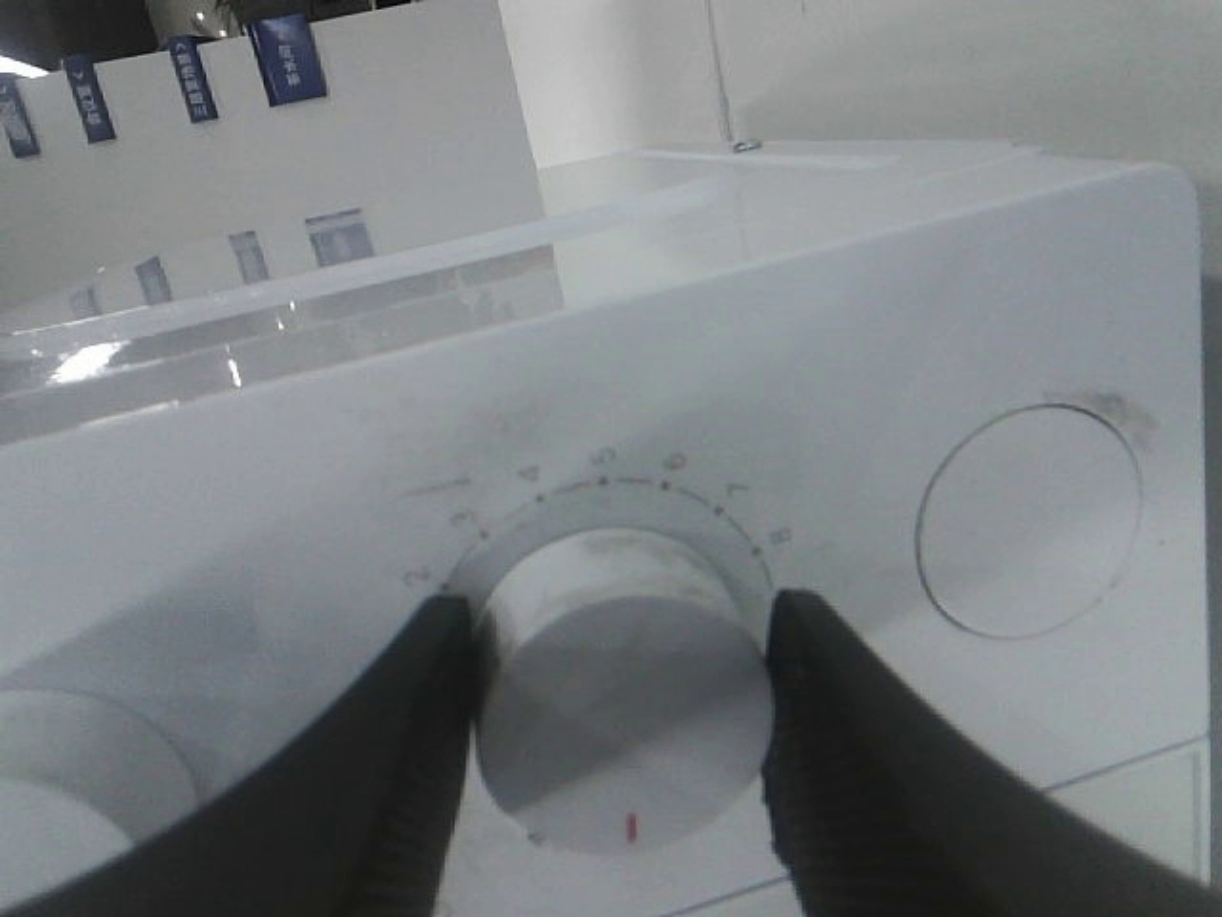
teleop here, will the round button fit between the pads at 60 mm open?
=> yes
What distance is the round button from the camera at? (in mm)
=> 138 mm
